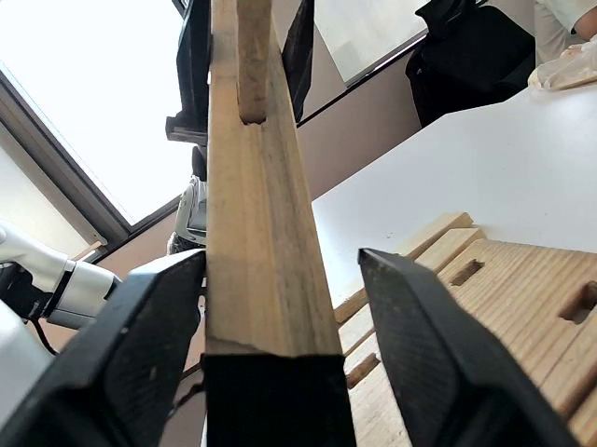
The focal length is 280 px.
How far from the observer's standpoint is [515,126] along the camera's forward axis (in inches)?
19.92

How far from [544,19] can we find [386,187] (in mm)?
815

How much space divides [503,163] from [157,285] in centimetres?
51.5

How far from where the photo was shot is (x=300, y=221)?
0.293 feet

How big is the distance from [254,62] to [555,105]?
0.628 m

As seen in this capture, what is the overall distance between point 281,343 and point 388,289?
3.1cm

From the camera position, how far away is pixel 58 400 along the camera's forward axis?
4.2cm

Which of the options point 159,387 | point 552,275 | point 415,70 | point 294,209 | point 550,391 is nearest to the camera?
point 159,387

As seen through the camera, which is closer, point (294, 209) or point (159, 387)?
point (159, 387)

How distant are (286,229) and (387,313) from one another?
37 millimetres

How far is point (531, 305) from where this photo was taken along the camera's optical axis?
0.654 feet

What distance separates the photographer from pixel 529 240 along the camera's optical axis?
0.278m

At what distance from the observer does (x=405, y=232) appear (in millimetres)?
418

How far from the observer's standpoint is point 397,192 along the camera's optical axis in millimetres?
554

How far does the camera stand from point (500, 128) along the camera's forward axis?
0.535 m

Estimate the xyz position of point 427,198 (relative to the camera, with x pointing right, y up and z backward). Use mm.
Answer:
(222, 67, -464)

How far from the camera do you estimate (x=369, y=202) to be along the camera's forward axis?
1.943 ft

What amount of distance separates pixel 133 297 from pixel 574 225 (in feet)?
1.178

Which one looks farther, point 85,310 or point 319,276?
point 85,310

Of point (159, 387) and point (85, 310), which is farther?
point (85, 310)

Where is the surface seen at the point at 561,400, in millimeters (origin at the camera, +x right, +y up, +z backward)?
(143, -85, -147)

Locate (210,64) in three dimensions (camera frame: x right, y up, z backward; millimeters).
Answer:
(-42, 90, -146)

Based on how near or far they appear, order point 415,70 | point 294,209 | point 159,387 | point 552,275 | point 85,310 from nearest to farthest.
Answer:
point 159,387, point 294,209, point 552,275, point 85,310, point 415,70
